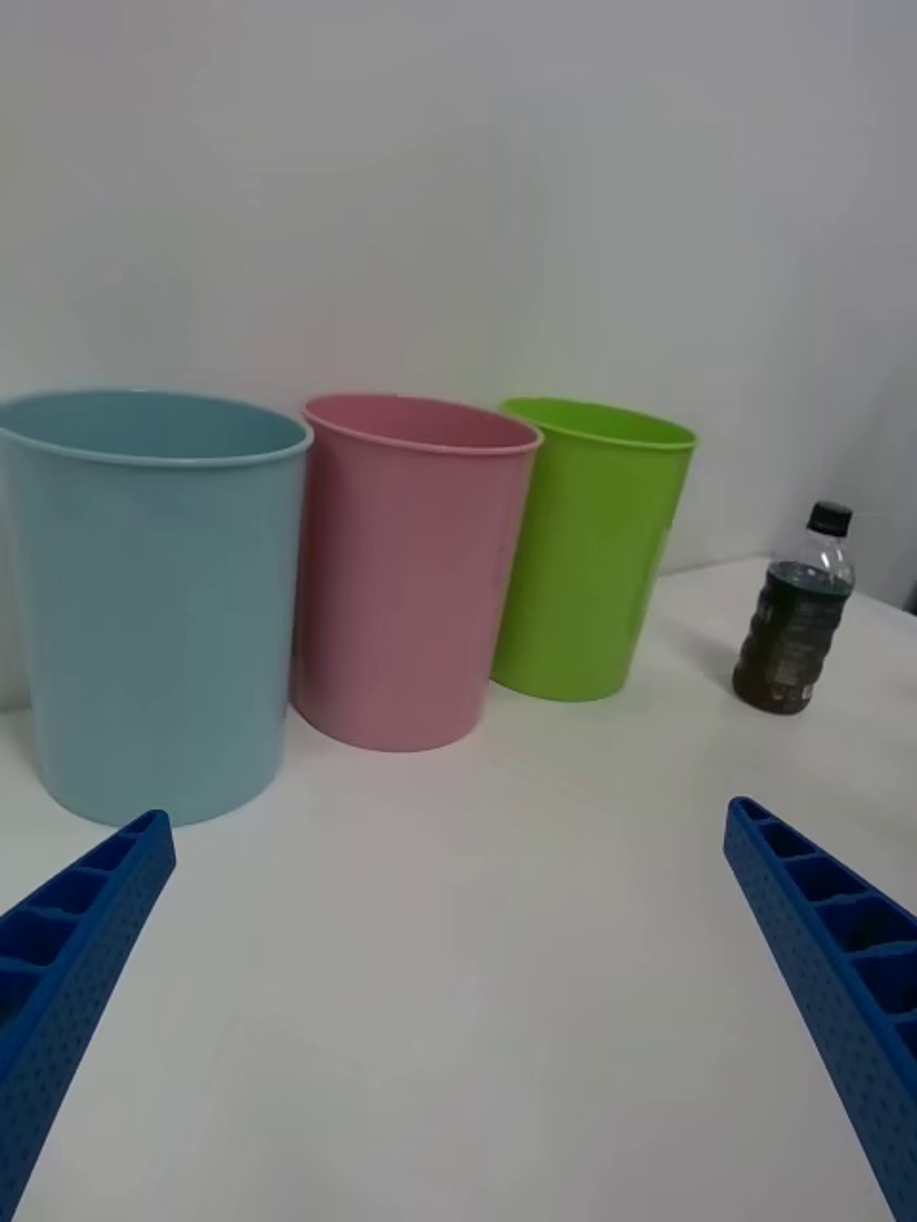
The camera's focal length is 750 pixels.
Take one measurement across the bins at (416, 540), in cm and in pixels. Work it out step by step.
True size ≈ 26.2 cm
Endpoints: (406, 750), (423, 397)
Size in pixels = √((423 − 406)² + (750 − 397)²) = 353 px
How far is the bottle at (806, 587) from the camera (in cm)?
62.7
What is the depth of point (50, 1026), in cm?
9.7
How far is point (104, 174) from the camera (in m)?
0.420
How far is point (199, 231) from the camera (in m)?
0.460
